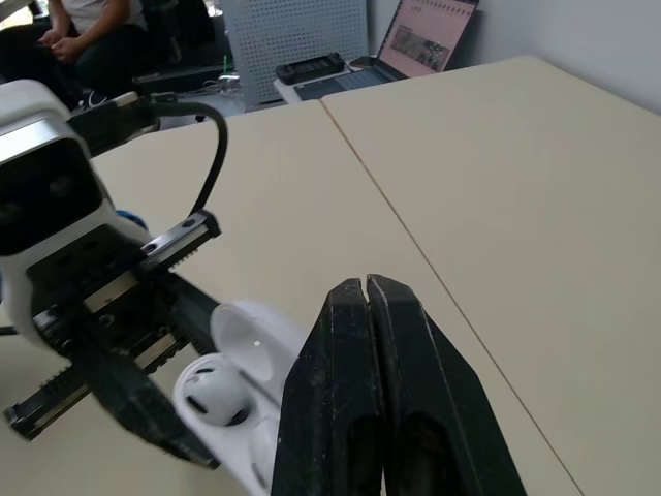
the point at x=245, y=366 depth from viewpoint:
118 mm.
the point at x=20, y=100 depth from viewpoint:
127 mm.
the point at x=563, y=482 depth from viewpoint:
232 mm.
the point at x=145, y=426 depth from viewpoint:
119 mm.
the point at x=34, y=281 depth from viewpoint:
147 mm.
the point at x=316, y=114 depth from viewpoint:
636 mm.
